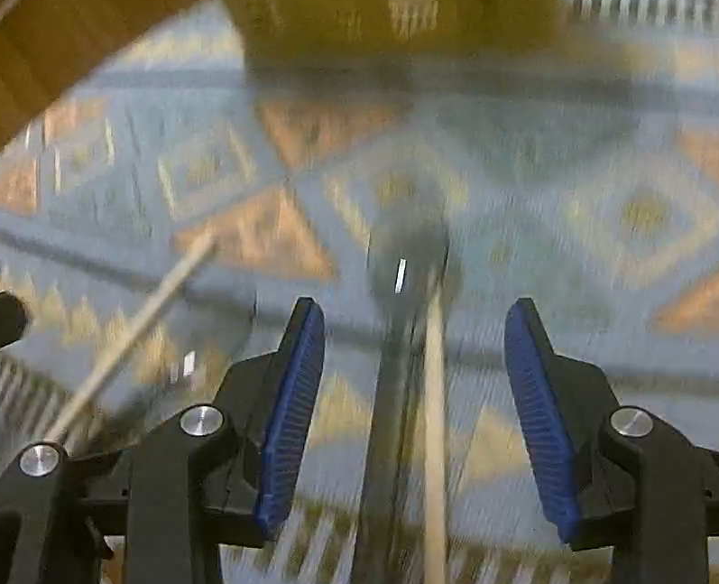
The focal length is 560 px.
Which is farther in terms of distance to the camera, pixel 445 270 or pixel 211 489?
pixel 445 270

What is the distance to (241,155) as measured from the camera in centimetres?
26.8

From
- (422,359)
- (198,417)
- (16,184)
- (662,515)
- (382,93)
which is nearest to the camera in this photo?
(662,515)

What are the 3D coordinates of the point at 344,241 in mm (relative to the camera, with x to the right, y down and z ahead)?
(-6, -21, 227)

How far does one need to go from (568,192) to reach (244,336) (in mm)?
141

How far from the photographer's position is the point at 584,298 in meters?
0.19

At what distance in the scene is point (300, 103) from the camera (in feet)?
0.90

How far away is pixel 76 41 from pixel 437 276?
757 millimetres

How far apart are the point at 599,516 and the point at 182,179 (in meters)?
0.25

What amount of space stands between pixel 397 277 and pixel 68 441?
0.16 meters

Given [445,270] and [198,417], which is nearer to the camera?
[198,417]

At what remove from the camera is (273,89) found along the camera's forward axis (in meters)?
0.29

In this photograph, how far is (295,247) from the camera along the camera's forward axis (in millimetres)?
232

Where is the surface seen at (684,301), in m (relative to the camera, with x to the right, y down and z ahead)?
(0.114, 0.008, 0.173)

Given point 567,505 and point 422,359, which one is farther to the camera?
point 422,359

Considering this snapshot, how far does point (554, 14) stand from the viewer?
23.4cm

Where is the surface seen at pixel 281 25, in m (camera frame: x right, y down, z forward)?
(-0.045, -0.141, 0.273)

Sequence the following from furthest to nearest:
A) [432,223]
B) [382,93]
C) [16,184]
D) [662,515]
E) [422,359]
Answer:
[16,184] > [382,93] > [432,223] > [422,359] > [662,515]

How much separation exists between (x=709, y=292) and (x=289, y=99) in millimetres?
221

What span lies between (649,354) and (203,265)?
184mm

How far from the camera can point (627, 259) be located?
187mm

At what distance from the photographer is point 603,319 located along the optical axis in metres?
0.18

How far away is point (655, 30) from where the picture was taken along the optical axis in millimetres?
233
